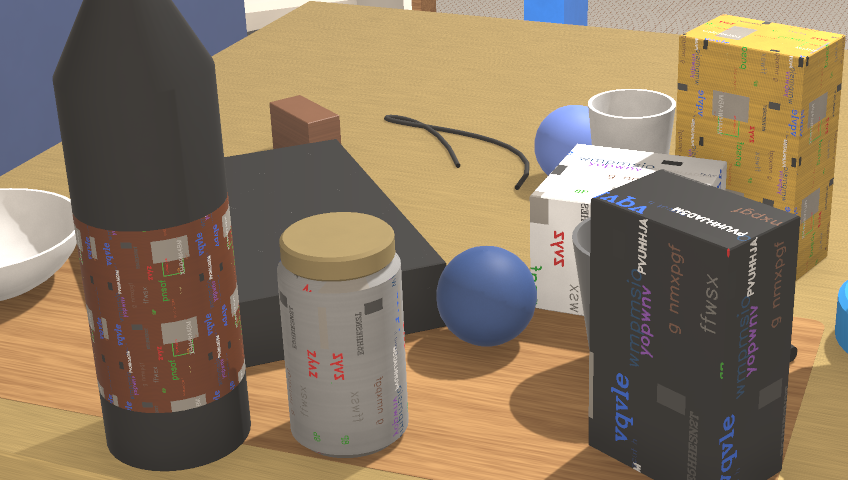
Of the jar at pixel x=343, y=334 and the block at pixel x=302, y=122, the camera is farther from the block.
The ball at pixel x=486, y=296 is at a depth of 38.0 inches.
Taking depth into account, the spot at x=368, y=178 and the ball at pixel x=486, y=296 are 8.6 inches apart.
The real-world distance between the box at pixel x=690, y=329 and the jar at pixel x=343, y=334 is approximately 7.6 inches.
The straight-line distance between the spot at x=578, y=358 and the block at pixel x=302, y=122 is 15.9 inches.
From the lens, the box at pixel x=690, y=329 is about 31.3 inches away.
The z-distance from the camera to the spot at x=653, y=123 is 43.5 inches.
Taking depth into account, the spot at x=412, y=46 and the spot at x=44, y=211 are 22.1 inches apart.
